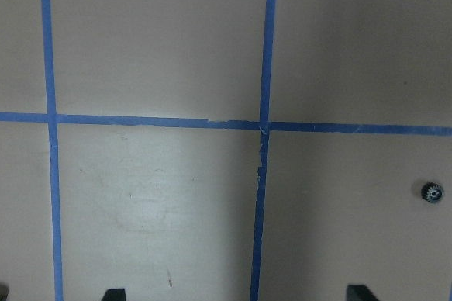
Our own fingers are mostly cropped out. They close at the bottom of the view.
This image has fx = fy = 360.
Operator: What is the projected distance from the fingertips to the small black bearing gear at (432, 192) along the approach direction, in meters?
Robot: 0.250
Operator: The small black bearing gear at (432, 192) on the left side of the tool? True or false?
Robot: False.
